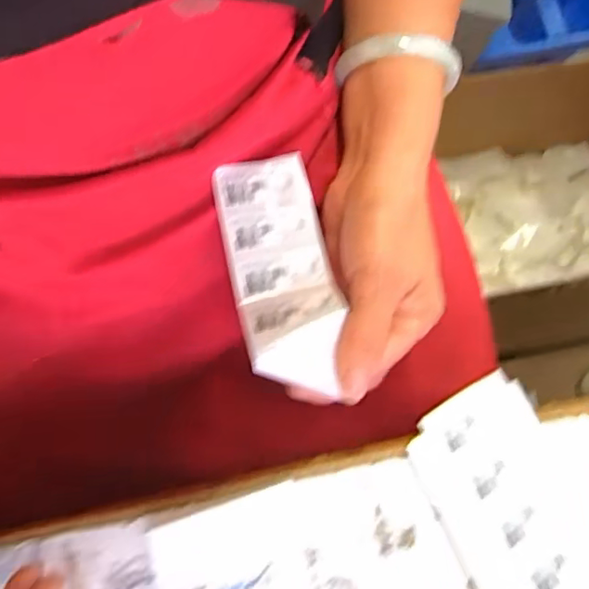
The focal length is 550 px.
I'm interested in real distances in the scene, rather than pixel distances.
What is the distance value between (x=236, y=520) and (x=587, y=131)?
1068 mm

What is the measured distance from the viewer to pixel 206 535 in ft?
0.981

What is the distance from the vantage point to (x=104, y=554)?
0.951 ft

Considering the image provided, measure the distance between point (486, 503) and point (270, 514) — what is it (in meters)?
0.111

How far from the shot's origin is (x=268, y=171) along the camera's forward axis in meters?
0.309

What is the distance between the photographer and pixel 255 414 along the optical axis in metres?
0.392

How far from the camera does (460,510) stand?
0.304 meters

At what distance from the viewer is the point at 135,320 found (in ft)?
1.033

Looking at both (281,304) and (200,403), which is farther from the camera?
(200,403)

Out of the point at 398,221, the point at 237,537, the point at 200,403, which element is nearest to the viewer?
the point at 398,221

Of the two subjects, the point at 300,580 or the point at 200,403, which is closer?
the point at 300,580

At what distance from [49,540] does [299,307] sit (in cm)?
18.0

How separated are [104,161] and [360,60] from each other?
156mm

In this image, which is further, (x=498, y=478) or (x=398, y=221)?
(x=498, y=478)

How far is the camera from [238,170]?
12.01 inches

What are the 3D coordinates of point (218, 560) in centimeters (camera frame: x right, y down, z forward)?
(-4.2, 13.7, 29.7)

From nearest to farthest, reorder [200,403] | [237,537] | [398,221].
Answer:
1. [398,221]
2. [237,537]
3. [200,403]

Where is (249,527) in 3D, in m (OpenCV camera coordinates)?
(-0.027, 0.122, 0.303)

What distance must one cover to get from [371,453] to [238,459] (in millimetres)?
109

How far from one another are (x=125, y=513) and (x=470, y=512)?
17.9cm

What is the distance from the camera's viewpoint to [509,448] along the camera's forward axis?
1.008 feet

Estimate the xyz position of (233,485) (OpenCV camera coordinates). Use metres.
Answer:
(-0.036, 0.102, 0.306)

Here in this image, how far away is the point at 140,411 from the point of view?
385 mm
